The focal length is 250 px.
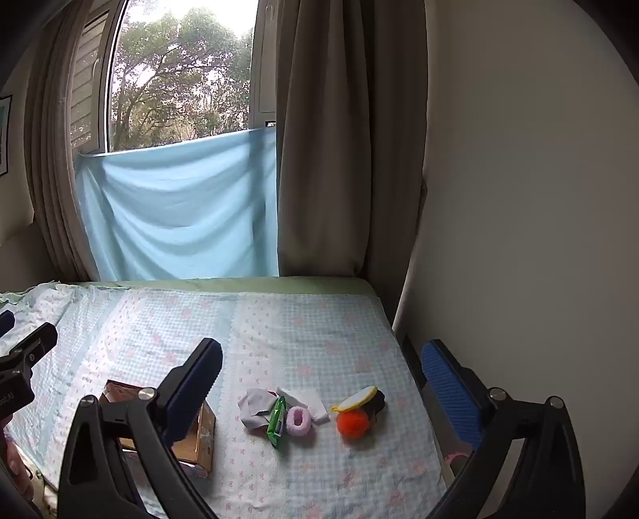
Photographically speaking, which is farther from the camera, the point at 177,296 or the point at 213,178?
the point at 213,178

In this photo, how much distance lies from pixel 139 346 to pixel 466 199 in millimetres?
1166

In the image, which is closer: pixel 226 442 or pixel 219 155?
pixel 226 442

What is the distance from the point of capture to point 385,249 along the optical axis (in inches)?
39.31

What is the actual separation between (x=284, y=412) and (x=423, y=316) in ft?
2.114

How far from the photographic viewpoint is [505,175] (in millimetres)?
431

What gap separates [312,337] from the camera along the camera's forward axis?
77.3cm

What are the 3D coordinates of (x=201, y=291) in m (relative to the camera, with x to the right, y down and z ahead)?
(-0.495, 0.076, 0.940)

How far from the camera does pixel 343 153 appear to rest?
769 mm

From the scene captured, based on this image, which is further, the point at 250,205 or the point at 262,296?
the point at 250,205

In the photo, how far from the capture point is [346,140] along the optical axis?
0.747 m

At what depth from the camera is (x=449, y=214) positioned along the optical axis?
27.57 inches

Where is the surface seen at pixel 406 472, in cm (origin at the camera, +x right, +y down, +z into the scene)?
(19.5, 45.1, 39.0)

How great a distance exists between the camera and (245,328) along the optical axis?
79.0 centimetres

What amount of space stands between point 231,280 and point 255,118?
73.6cm

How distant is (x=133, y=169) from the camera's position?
2.942 feet

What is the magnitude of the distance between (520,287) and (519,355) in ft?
0.518
